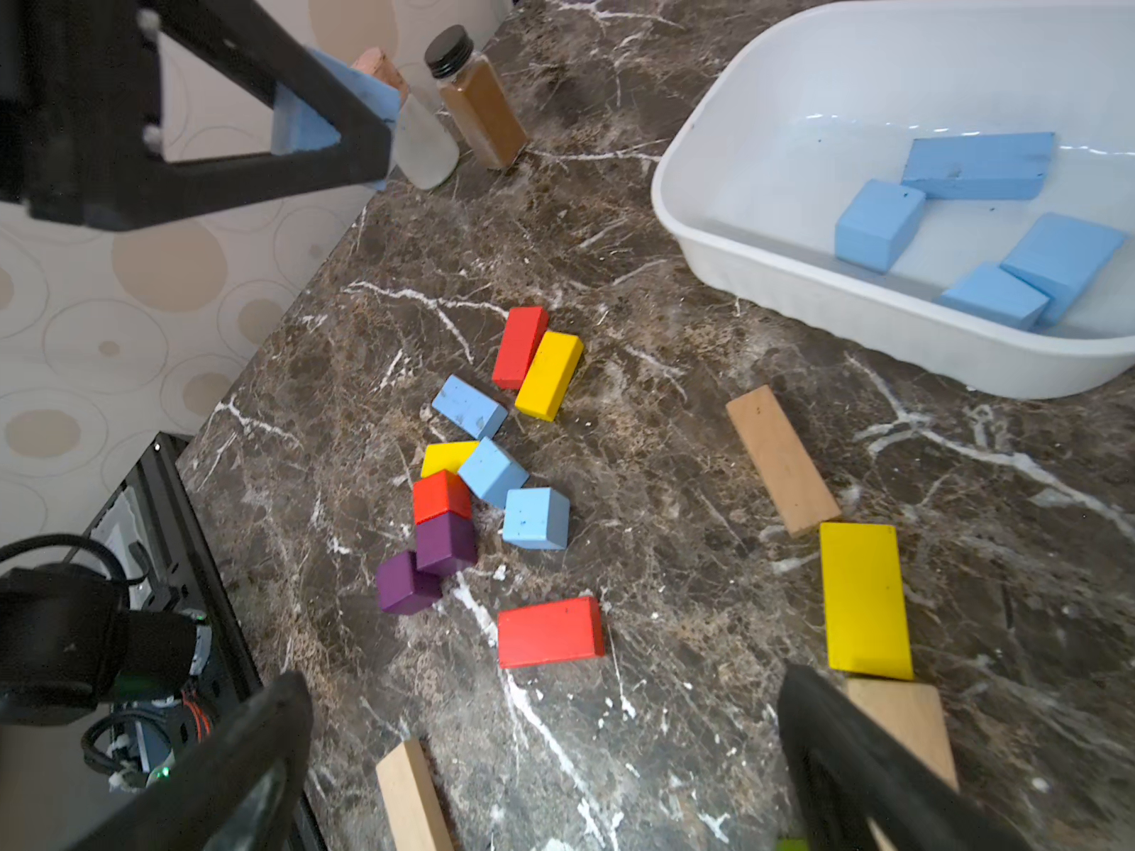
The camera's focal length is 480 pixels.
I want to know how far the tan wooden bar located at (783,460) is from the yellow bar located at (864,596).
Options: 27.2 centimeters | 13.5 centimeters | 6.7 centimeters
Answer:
6.7 centimeters
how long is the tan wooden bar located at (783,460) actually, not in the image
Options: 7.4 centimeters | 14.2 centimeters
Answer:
7.4 centimeters
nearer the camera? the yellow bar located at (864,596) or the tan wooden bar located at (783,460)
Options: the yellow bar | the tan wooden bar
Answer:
the yellow bar
